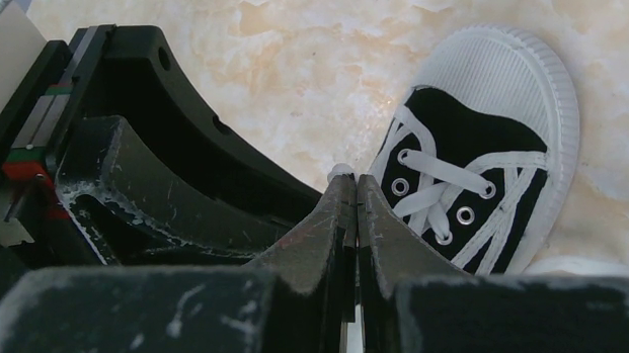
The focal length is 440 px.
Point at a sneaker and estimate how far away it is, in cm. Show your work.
Location: (473, 166)
Endpoints: (403, 101), (567, 189)
Span in pixels = sqrt((567 - 403)^2 + (189 - 101)^2) = 186 px
True span: about 9.3 cm
Depth = focal length * true span / span in pixels = 440 * 9.3 / 186 = 22.0 cm
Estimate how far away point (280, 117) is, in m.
0.322
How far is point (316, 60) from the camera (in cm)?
31.5
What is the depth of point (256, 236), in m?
0.145
